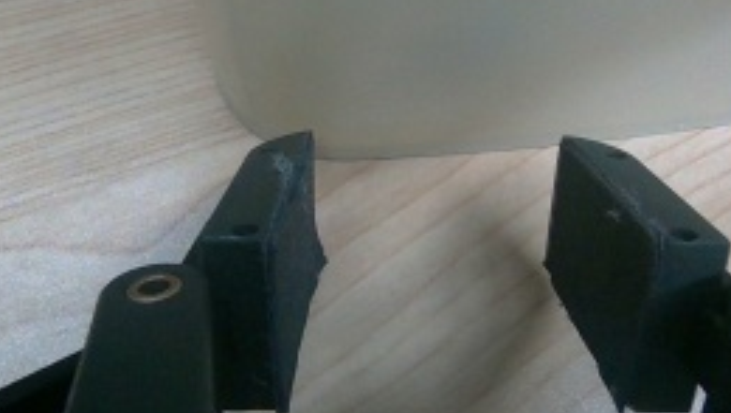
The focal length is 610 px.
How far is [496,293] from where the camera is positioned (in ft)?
0.364

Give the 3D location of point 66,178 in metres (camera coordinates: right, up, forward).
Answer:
(-0.056, 0.005, 0.115)

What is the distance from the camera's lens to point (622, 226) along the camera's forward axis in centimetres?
7.6

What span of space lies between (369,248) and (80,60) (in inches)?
2.87

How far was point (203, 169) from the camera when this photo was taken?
11.8 cm

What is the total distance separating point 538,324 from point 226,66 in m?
0.071

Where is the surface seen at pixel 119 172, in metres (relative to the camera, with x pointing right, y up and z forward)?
(-0.046, 0.007, 0.116)

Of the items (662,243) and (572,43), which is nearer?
(662,243)

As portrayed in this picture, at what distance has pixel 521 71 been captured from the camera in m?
0.101

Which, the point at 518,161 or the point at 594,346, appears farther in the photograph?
the point at 518,161

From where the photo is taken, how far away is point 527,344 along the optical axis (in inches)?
4.22

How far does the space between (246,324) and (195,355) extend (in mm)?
14

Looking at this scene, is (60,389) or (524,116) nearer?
(60,389)

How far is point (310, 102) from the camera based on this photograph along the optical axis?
9.2 centimetres

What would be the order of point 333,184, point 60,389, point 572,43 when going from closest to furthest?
1. point 60,389
2. point 572,43
3. point 333,184

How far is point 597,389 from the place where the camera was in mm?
105

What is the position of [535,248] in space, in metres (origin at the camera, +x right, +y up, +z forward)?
(0.032, -0.008, 0.115)

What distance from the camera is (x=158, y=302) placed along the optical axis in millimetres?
67

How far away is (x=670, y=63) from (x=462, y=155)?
0.042m

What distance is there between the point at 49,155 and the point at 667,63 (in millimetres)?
115

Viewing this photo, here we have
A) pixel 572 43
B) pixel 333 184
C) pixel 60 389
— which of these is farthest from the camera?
pixel 333 184

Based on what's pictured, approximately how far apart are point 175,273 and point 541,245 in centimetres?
7.1

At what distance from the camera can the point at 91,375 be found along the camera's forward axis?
0.188ft
